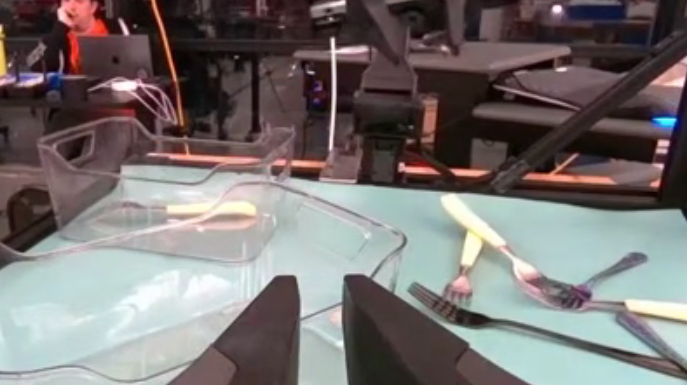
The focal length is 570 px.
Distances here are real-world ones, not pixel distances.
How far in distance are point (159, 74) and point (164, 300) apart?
2.204 metres

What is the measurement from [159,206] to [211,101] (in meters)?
2.922

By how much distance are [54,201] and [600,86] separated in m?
1.025

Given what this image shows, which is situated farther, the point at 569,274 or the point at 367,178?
the point at 367,178

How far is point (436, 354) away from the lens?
7.4cm

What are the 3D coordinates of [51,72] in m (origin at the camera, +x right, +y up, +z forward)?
(-1.289, 0.535, 2.345)

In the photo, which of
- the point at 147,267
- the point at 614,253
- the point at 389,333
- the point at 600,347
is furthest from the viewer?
the point at 614,253

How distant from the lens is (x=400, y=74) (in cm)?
72.4

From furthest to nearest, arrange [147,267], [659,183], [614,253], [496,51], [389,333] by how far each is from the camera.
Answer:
1. [496,51]
2. [659,183]
3. [614,253]
4. [147,267]
5. [389,333]

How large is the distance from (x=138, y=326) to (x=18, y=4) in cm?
366.2

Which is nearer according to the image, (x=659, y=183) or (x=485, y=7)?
(x=485, y=7)

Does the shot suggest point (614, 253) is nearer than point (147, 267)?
No

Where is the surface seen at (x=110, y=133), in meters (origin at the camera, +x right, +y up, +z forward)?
(-0.301, 0.077, 0.699)

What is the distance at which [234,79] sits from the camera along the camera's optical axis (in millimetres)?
3435

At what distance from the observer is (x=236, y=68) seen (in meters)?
3.420

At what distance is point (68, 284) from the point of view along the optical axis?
19.23 inches

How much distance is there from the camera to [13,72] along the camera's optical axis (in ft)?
7.706

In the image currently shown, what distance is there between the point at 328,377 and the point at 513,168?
17.86 inches

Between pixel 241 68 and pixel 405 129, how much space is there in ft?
9.370

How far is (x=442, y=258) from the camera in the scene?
586 mm

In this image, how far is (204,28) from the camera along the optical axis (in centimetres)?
343.5

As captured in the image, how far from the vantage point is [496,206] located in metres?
0.733

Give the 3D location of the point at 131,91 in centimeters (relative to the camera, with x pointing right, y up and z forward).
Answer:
(-82.7, 39.6, 211.9)
